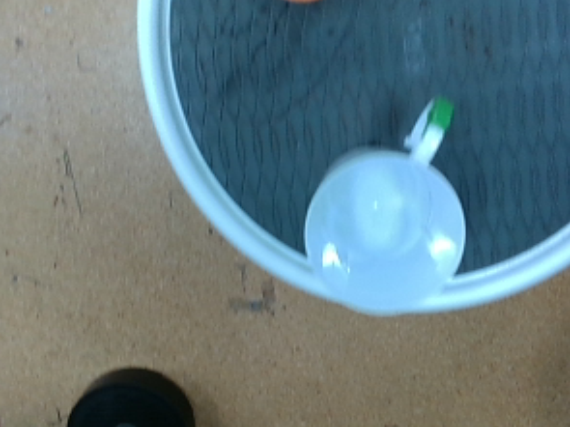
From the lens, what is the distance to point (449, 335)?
554 mm

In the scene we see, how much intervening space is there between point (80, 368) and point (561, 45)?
508 mm

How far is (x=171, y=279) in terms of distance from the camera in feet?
1.843

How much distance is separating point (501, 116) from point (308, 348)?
0.317 metres

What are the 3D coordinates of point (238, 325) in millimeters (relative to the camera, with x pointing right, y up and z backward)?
(-44, -108, -568)

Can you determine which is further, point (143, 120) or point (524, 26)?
point (143, 120)

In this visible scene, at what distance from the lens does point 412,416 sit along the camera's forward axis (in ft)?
1.896

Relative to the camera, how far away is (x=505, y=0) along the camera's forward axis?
0.316 m

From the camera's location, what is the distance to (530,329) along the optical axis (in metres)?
0.546

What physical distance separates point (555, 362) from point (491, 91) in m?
0.336

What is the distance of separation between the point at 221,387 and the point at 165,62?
0.359 metres

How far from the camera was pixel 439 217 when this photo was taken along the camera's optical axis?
286mm

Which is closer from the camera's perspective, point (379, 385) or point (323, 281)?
point (323, 281)

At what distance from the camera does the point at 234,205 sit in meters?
0.354

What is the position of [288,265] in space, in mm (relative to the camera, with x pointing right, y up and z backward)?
(2, -31, -351)

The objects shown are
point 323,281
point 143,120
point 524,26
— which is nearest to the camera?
point 323,281

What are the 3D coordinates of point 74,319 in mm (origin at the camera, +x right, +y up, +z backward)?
(-203, -103, -580)

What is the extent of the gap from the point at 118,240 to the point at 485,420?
1.286ft

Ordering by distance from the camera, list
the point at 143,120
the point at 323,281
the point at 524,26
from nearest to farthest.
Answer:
1. the point at 323,281
2. the point at 524,26
3. the point at 143,120

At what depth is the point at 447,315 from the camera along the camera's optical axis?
549 mm

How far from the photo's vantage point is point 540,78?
0.324 m

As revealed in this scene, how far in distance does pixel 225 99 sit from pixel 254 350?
0.306 meters
